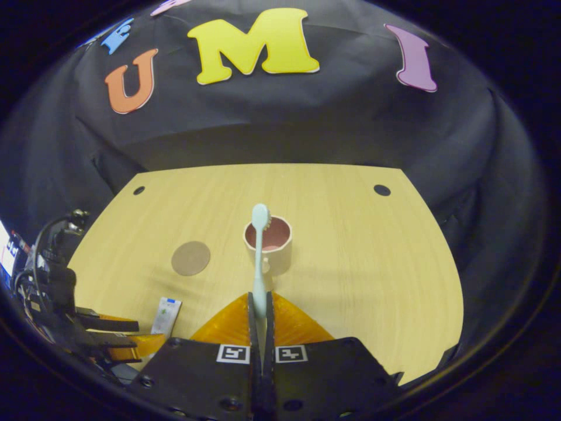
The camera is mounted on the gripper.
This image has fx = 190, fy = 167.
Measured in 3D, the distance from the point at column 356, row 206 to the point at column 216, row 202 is 0.369m.
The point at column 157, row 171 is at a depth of 0.680m.
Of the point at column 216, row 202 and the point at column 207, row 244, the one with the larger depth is the point at column 216, row 202.
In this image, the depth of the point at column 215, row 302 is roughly 0.277m.
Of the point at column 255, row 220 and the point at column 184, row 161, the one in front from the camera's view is the point at column 255, row 220.
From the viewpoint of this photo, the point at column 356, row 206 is 0.454m away.
